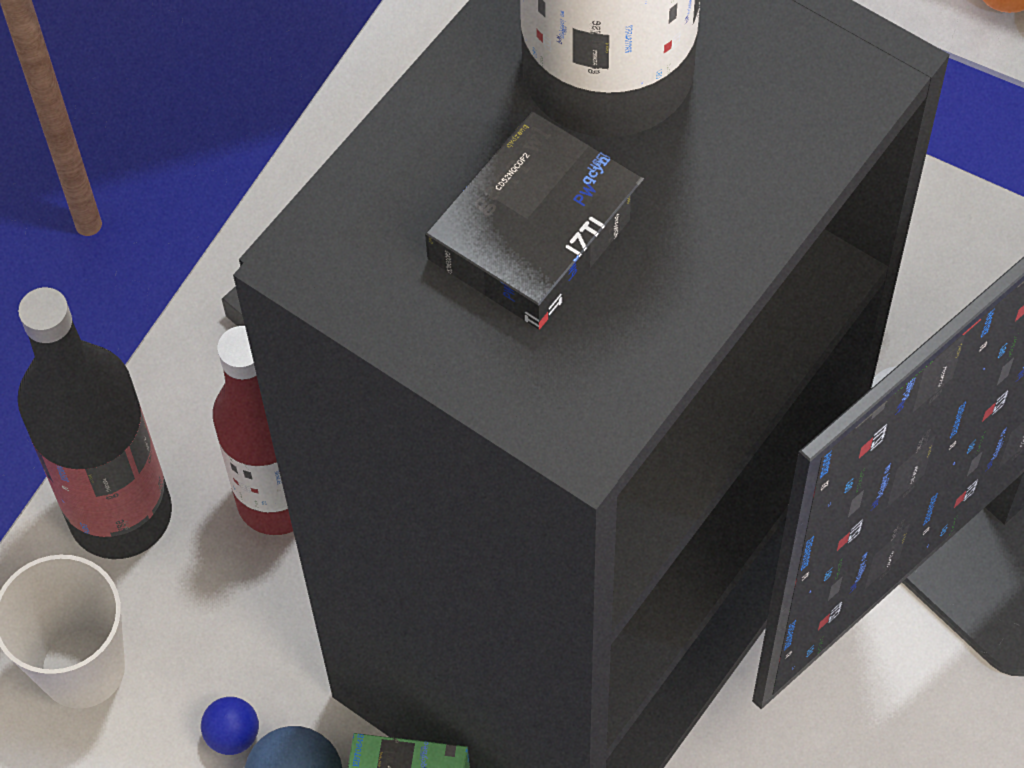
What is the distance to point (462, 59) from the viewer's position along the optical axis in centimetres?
128.8

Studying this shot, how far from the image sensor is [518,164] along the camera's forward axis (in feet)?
4.028

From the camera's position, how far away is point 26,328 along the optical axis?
155.6 cm

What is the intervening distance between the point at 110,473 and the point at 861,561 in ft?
1.686

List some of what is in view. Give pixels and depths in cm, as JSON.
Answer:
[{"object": "box", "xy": [535, 219], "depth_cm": 121.3}, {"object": "bottle", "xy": [90, 435], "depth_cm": 163.9}]

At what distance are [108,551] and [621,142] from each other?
67.6cm

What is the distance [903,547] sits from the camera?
1.561 meters

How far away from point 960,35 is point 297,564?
4.079ft

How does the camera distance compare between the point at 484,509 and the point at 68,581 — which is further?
the point at 68,581

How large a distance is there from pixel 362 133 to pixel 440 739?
0.533 metres

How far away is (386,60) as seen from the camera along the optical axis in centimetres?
200.1

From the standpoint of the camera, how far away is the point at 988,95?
271.3 cm

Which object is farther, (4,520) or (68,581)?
(4,520)

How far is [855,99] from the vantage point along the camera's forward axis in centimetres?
127.2

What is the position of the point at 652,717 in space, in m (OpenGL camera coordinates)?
(0.096, -0.228, -1.725)

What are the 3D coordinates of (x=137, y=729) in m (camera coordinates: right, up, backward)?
(-0.260, -0.240, -1.746)

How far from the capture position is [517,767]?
5.233 ft

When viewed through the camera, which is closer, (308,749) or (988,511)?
(308,749)
